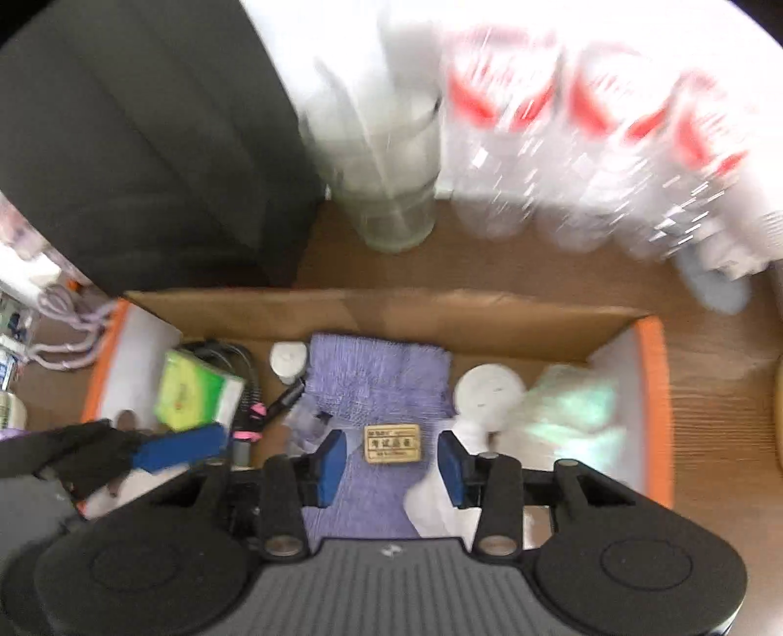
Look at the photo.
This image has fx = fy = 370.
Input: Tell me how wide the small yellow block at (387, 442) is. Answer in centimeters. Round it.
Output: approx. 2 cm
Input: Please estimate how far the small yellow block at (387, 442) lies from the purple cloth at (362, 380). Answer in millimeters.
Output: approx. 40 mm
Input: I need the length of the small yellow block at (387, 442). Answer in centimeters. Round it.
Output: approx. 3 cm
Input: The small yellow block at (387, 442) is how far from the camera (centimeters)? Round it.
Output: approx. 21 cm
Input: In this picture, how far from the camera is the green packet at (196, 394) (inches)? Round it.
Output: approx. 8 in
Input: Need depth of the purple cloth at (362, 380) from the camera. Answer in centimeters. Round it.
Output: approx. 22 cm
